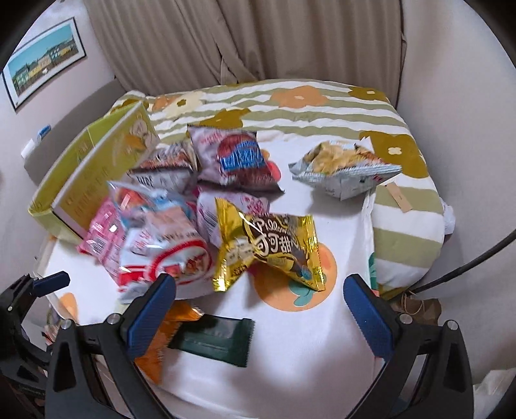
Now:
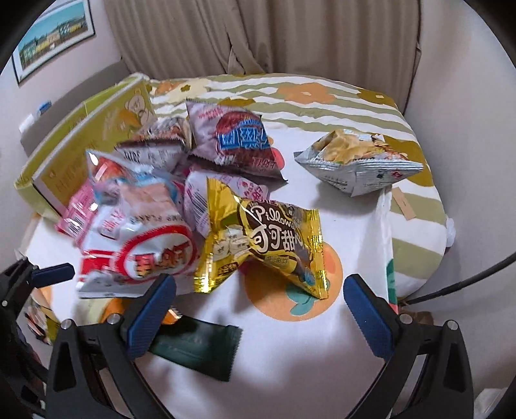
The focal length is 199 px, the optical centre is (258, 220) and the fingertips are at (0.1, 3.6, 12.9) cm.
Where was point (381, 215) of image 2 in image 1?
[365, 216]
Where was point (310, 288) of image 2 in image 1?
[308, 282]
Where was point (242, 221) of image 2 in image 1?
[247, 232]
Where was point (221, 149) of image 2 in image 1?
[224, 171]
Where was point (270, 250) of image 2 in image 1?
[270, 253]
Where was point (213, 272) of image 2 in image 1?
[227, 274]
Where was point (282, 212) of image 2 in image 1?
[278, 222]
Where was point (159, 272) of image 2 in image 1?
[184, 278]
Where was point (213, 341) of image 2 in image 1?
[231, 333]
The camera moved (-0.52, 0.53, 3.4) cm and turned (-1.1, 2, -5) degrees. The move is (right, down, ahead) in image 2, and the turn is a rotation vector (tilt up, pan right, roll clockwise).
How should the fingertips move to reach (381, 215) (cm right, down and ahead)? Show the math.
In image 1: (365, 216)
Lens distortion: too large to triangulate
Estimated depth ≈ 14.7 cm
Right of the camera ≈ 10.6 cm
Down from the camera ≈ -0.4 cm
From the fingertips = (right, down, depth) - fingertips = (10.6, -0.4, 14.7) - (0.1, 3.6, 12.9) = (10.5, -4.0, 1.8) cm
If I closed now, would that point be between the fingertips? no
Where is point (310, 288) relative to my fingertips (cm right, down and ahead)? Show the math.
In image 1: (308, 282)
Lens distortion: small
With the camera's turn undone = (308, 282) rotated by (1.1, -2, 5) degrees = (295, 281)
Shift in x = 295 - 310 = -15 px
Pixels from centre = 295 - 258 = 37 px
Depth = (focal length * move right - pixels from centre * move ahead) / shift = (199 * (-0.52) - 37 * 3.4) / (-15) = (-103.48 - 125.8) / (-15) = -229.28 / (-15) = 15.3 cm
Right of the camera ≈ 4.3 cm
Down from the camera ≈ 5.6 cm
From the fingertips = (right, down, depth) - fingertips = (4.3, 5.6, 15.3) - (0.1, 3.6, 12.9) = (4.2, 2.0, 2.4) cm
If I closed now, would that point be between the fingertips? no
